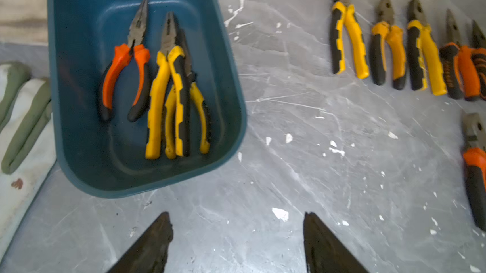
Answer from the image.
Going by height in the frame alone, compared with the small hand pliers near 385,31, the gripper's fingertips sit lower.
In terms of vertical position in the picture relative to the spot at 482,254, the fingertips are further up.
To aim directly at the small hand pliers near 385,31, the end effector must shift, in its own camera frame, up.
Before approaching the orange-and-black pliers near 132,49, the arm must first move 129 mm to the left and 50 mm up.
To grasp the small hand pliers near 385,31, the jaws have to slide right.
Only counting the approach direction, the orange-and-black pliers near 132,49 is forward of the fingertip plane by 184 mm.
